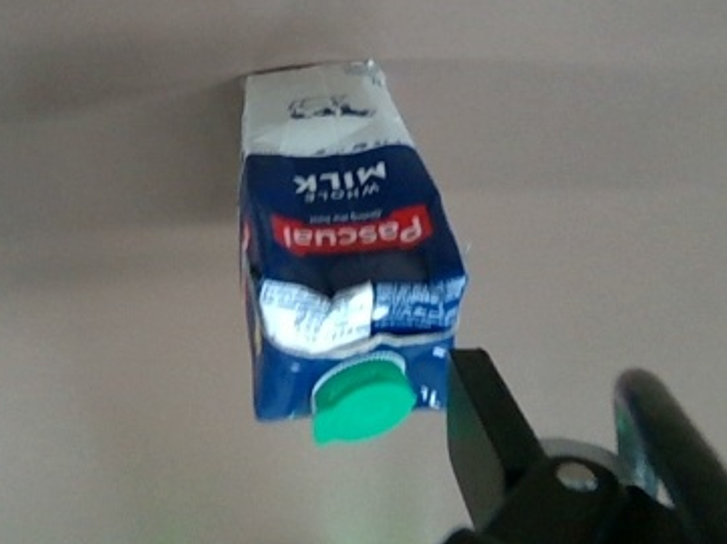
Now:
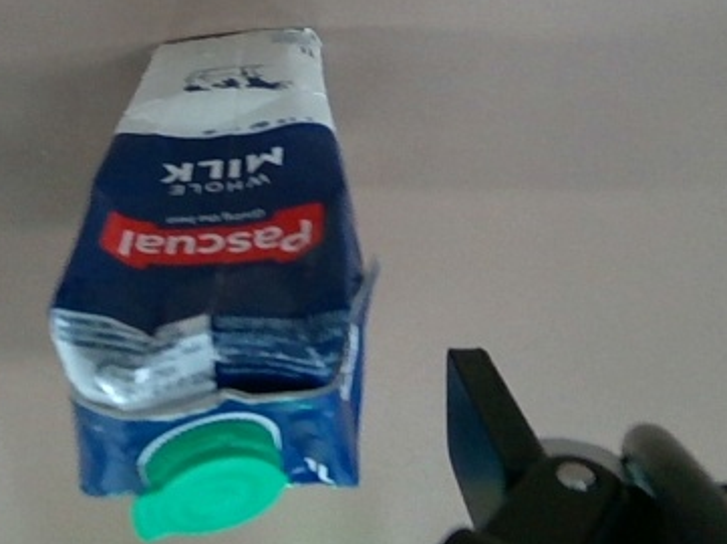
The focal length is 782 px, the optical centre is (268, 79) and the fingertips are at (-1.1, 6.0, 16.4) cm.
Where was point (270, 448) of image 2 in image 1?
[403, 379]
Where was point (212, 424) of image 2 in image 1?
[364, 362]
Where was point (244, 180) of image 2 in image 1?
[359, 189]
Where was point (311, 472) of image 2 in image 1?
[423, 399]
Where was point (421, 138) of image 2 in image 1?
[462, 148]
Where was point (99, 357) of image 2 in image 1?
[296, 315]
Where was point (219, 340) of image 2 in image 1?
[377, 300]
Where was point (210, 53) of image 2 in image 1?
[298, 84]
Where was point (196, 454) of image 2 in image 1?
[355, 382]
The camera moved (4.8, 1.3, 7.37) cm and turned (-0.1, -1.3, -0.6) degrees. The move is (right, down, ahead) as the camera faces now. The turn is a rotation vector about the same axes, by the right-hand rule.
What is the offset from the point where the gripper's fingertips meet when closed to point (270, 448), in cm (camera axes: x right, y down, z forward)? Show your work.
In image 1: (403, 379)
Lens distortion: small
With the camera's turn undone = (403, 379) rotated by (0.1, 1.3, 0.6) degrees = (418, 380)
Parallax in x = 418 - 270 = 148 px
Pixels from centre = 418 - 268 = 150 px
Depth = (focal length × move right - pixels from centre × move ahead) / parallax = (782 × 4.8 - 150 × 7.37) / 148 = (3753.6 - 1105.5) / 148 = 2648.1 / 148 = 17.9 cm
Right of the camera = (x - centre x) × depth / focal length = (270 - 268) × 17.9 / 782 = 0.0 cm
Down from the camera = (y - centre y) × depth / focal length = (448 - 79) × 17.9 / 782 = 8.4 cm
From the fingertips = (right, down, depth) - fingertips = (0.0, 8.4, 17.9) - (-1.1, 6.0, 16.4) = (1.1, 2.4, 1.5) cm
Between the fingers? no
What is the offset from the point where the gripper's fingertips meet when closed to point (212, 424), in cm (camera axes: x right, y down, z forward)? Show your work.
In image 1: (364, 362)
Lens distortion: small
With the camera's turn undone = (364, 362) rotated by (0.1, 1.3, 0.6) degrees = (379, 362)
Parallax in x = 379 - 212 = 167 px
Pixels from centre = 379 - 268 = 111 px
Depth = (focal length × move right - pixels from centre × move ahead) / parallax = (782 × 4.8 - 111 × 7.37) / 167 = (3753.6 - 818.07) / 167 = 2935.53 / 167 = 17.6 cm
Right of the camera = (x - centre x) × depth / focal length = (212 - 268) × 17.6 / 782 = -1.3 cm
Down from the camera = (y - centre y) × depth / focal length = (424 - 79) × 17.6 / 782 = 7.8 cm
From the fingertips = (right, down, depth) - fingertips = (-1.3, 7.8, 17.6) - (-1.1, 6.0, 16.4) = (-0.2, 1.8, 1.2) cm
Between the fingers? no
